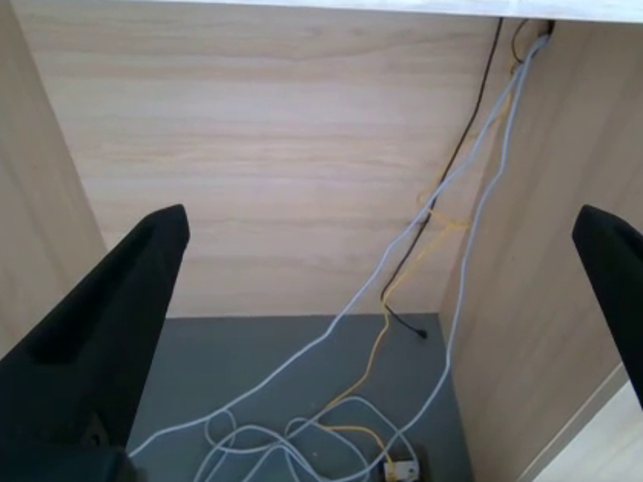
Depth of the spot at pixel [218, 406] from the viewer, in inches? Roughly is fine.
Around 44 in
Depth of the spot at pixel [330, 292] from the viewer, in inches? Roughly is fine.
Around 49 in
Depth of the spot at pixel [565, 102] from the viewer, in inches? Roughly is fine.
Around 26 in
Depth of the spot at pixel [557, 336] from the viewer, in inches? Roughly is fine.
Around 27 in
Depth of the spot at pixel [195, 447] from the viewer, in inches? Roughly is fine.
Around 42 in
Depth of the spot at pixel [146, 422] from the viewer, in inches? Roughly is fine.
Around 43 in
